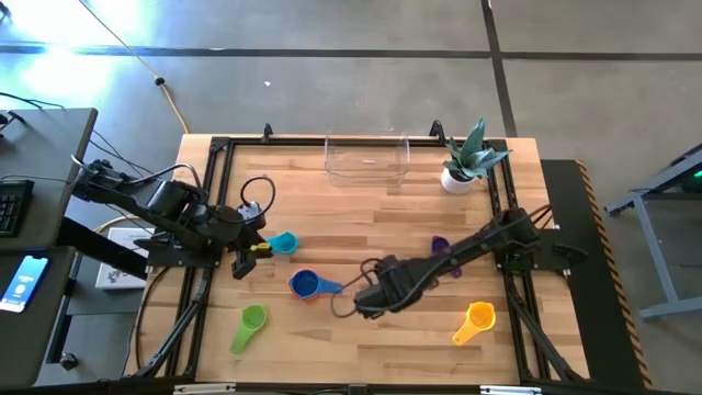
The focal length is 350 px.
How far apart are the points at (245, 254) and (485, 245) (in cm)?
45.8
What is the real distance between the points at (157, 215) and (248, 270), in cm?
19.2
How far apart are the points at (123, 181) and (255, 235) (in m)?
0.27
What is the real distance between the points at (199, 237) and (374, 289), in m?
0.49
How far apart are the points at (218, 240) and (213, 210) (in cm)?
11.8
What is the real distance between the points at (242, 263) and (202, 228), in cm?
10.6
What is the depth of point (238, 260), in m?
0.69
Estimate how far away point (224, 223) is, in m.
0.62
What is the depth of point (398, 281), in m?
0.65
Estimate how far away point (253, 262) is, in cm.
68.2
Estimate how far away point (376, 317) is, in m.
0.80
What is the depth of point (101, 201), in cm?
74.8
